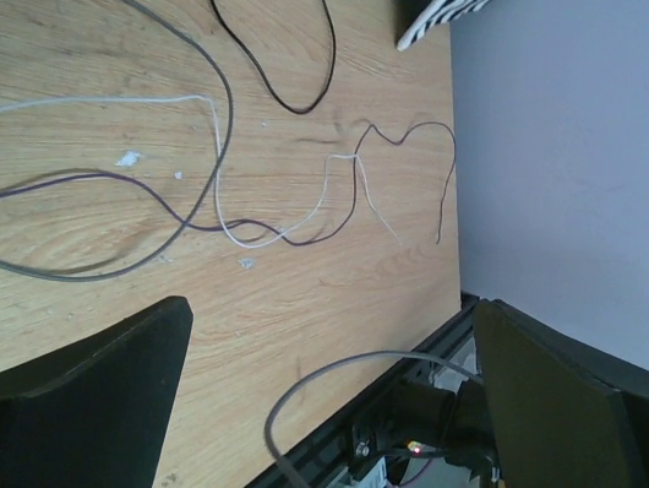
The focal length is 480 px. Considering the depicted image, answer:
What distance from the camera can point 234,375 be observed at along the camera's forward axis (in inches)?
13.71

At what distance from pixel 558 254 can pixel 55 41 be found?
0.68m

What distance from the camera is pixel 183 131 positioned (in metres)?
0.31

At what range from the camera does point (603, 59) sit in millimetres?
632

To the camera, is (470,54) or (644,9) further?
(470,54)

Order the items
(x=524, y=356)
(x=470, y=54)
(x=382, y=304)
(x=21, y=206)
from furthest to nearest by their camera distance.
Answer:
1. (x=470, y=54)
2. (x=382, y=304)
3. (x=21, y=206)
4. (x=524, y=356)

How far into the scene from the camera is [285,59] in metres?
0.39

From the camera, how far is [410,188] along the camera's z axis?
58.0cm

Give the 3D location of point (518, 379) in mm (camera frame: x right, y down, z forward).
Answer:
(45, 32, 111)

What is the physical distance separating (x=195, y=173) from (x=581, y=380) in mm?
276

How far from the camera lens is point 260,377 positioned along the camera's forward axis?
370 mm

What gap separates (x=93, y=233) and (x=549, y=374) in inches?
9.42

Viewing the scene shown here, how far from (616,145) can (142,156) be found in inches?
24.44

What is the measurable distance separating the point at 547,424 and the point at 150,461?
0.09m

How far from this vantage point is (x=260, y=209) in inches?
14.44

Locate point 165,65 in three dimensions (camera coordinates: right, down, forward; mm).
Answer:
(-97, -109, 295)

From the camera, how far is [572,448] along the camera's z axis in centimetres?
8.6

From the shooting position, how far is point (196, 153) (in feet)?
1.04

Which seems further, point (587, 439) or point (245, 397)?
point (245, 397)

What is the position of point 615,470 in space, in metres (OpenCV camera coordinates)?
(0.045, 0.035, 0.072)

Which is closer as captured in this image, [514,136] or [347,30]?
[347,30]

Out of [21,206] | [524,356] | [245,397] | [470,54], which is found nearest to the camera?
[524,356]

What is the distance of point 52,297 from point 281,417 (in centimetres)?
21.6
